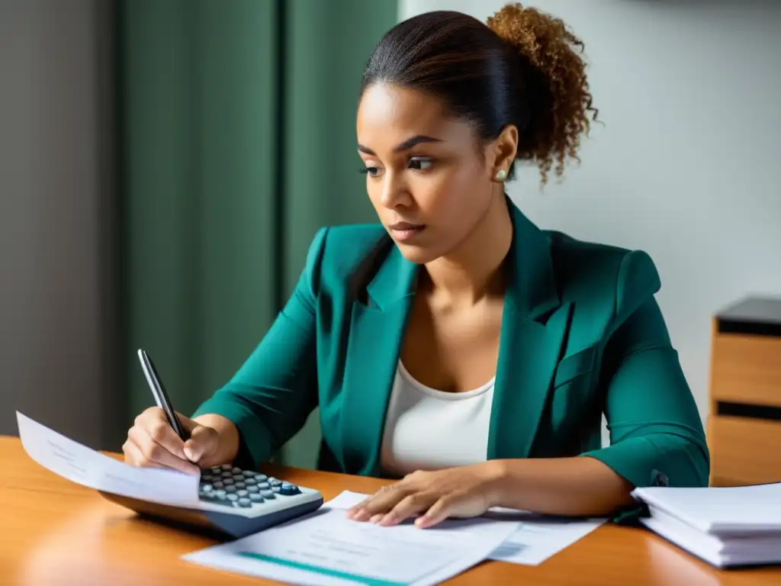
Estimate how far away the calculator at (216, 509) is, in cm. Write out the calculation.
Edges: (101, 492), (322, 503)
Physical span ~ 24.9 cm
Span in pixels = sqrt((322 - 101)**2 + (503 - 492)**2) = 221 px
Focal length ~ 1000 px
Depth = focal length * physical span / span in pixels = 1000 * 24.9 / 221 = 112.7 cm
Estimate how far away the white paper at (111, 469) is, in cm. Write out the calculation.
Edges: (20, 437), (198, 500)
Physical span ~ 21.2 cm
Span in pixels = sqrt((198 - 20)**2 + (500 - 437)**2) = 189 px
Depth = focal length * physical span / span in pixels = 1000 * 21.2 / 189 = 112.2 cm
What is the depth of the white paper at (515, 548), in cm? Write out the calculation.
Edges: (325, 505), (588, 533)
Physical span ~ 29.5 cm
Span in pixels = sqrt((588 - 325)**2 + (533 - 505)**2) = 264 px
Depth = focal length * physical span / span in pixels = 1000 * 29.5 / 264 = 111.7 cm
